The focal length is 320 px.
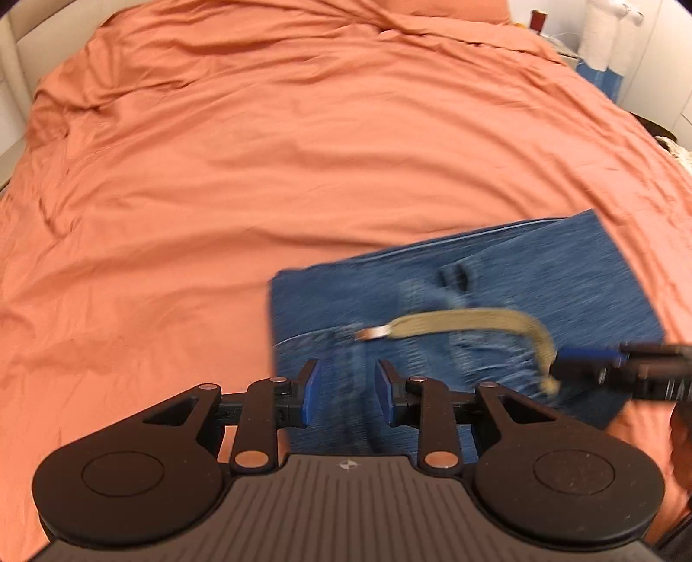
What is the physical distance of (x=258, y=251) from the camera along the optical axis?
302 millimetres

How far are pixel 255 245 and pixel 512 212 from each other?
0.946 feet

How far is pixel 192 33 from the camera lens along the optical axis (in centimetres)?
48.5

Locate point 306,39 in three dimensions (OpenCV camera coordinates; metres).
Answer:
(-0.088, -0.552, 0.552)

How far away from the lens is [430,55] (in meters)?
0.53

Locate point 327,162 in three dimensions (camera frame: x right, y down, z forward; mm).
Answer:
(-23, -152, 364)

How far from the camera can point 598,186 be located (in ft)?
1.21

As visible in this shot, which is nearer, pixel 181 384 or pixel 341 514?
pixel 341 514

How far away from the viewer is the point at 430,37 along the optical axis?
595 mm

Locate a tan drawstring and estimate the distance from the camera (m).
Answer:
(466, 322), 0.256 m

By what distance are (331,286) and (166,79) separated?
598 mm

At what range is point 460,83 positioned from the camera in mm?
476

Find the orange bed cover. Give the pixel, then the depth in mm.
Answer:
[260, 151], 373 mm

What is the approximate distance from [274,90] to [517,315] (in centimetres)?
48.8

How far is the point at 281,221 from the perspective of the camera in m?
0.31

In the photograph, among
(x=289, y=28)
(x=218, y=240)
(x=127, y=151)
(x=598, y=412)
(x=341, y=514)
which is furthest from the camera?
(x=289, y=28)

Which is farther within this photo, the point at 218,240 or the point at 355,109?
the point at 355,109

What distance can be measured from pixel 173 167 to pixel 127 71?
41.6 centimetres

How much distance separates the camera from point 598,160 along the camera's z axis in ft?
1.32
